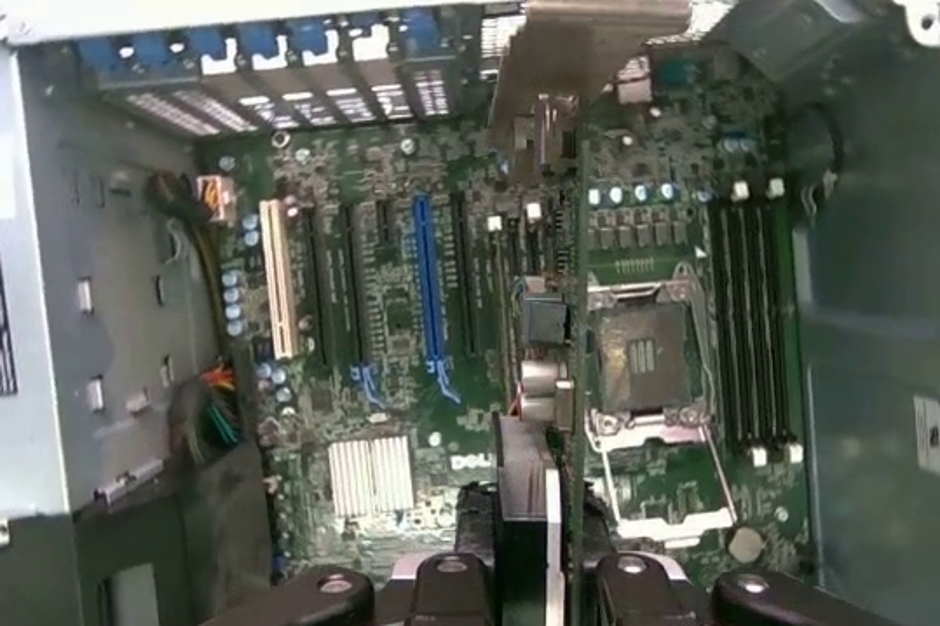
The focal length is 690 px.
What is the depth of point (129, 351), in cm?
29.2
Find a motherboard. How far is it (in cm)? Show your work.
Location: (386, 253)
Edge pixels: (238, 380), (793, 307)
Size in the image = sqrt((793 - 238)^2 + (380 - 307)^2) = 560 px
Actual size ≈ 31.1 cm
Distance from the camera = focal length * actual size / size in the image = 690 * 31.1 / 560 = 38.3 cm
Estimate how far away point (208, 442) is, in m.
0.333
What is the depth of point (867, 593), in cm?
33.7
